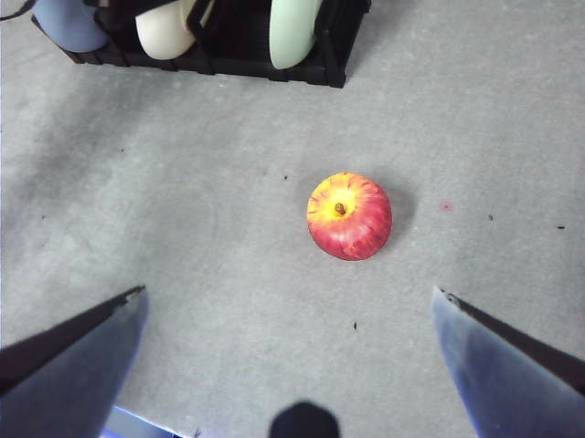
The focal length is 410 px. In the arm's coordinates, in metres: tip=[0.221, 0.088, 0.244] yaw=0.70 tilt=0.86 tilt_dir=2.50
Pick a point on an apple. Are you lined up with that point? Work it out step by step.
Apple: pixel (348, 207)
Going straight down, the gripper lands at: (369, 372)
Gap right in the image ≈ -0.002 m
Gap up in the image ≈ 0.118 m
Image right, in the arm's axes = (cos(yaw), sin(yaw)) = (cos(0.70), sin(0.70)) = (0.765, 0.644)
Image up, in the arm's axes = (-sin(yaw), cos(yaw)) = (-0.644, 0.765)
Move = gap right * image right + gap up * image up = -0.002 * (0.765, 0.644) + 0.118 * (-0.644, 0.765) = (-0.078, 0.089) m
Target = tip + move = (0.221, 0.088) + (-0.078, 0.089) = (0.143, 0.177) m
Length of the move = sqrt((-0.078)^2 + 0.089^2) = 0.118 m
Lined up (within 0.02 m)? 0.118 >= 0.02, so no
